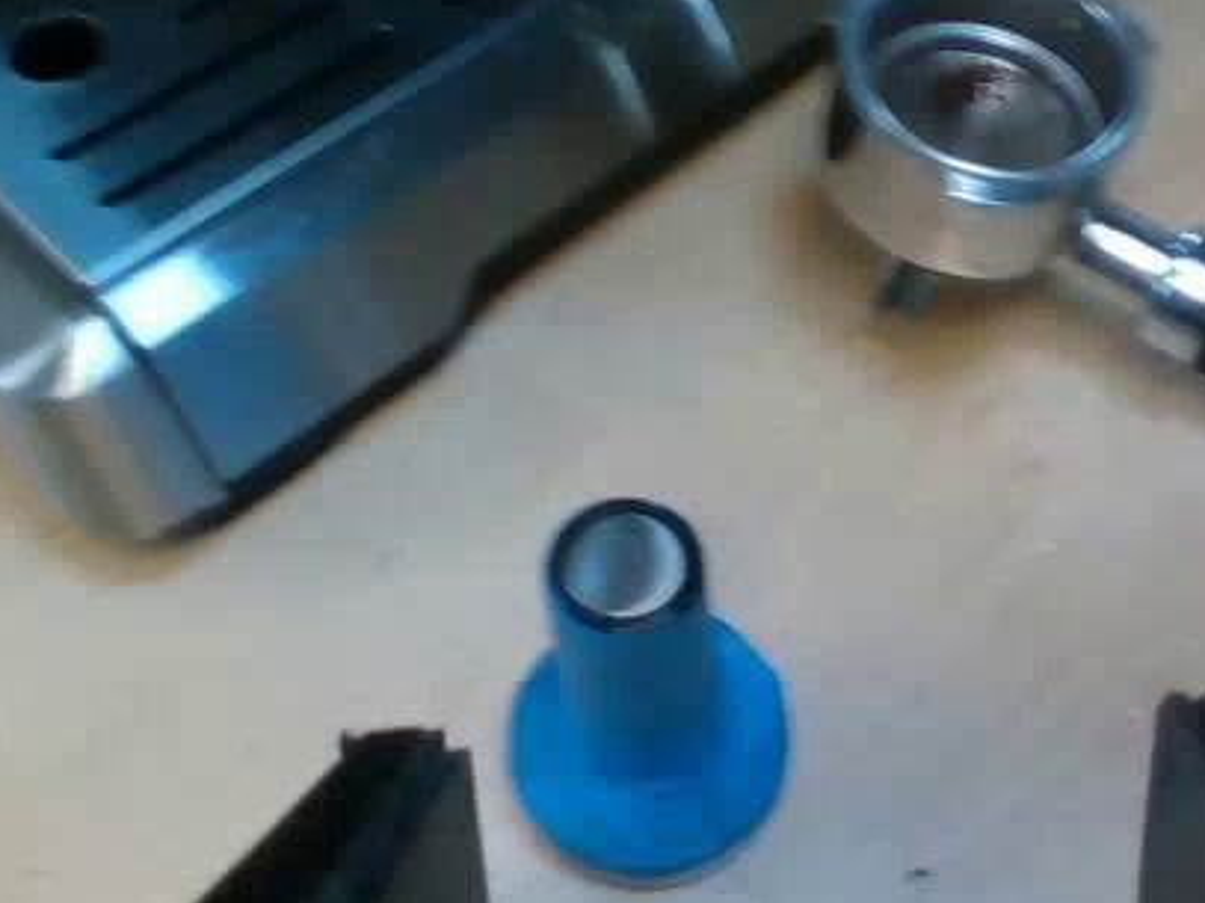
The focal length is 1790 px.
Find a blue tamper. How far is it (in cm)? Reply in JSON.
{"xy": [649, 709], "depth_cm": 28.3}
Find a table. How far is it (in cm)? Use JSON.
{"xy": [1049, 635], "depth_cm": 34.5}
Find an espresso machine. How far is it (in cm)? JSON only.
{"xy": [336, 69], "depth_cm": 34.8}
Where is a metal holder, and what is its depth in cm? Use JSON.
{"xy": [987, 105], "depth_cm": 36.2}
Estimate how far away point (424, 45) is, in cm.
35.2
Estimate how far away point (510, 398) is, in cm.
37.4
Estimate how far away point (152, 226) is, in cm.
32.4
